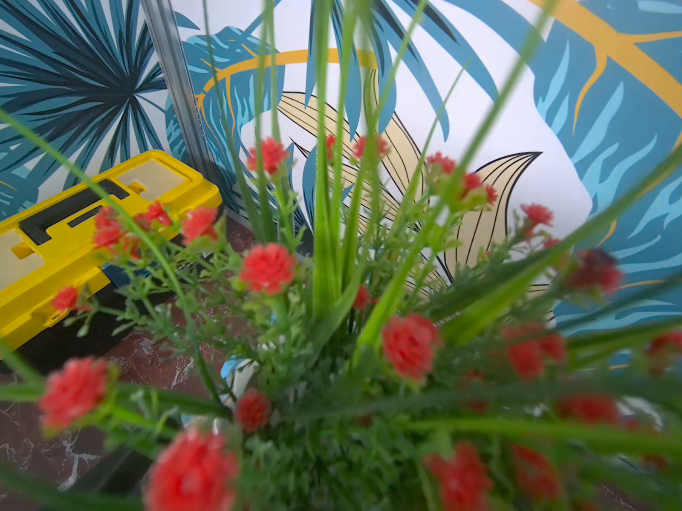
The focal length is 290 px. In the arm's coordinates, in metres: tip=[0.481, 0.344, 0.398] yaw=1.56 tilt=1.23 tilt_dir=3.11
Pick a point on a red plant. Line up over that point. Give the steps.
Red plant: at (192, 474)
Spot straight below the gripper: (305, 495)
Offset right in the picture ≈ -0.027 m
Offset up in the picture ≈ -0.022 m, after correcting for the viewing angle (in raw pixels, the point is above the landing spot)
Picture right, in the arm's axes = (cos(yaw), sin(yaw)) = (cos(1.56), sin(1.56)) = (0.011, 1.000)
Picture up, in the arm's axes = (-sin(yaw), cos(yaw)) = (-1.000, 0.011)
Move = offset right * picture right + offset up * picture up = -0.027 * (0.011, 1.000) + (-0.022) * (-1.000, 0.011) = (0.022, -0.027) m
Target = tip + move = (0.481, 0.344) + (0.022, -0.027) = (0.503, 0.317) m
Distance to move = sqrt(0.022^2 + (-0.027)^2) = 0.035 m
Lined up before the move (within 0.02 m)? 0.035 >= 0.02, so no
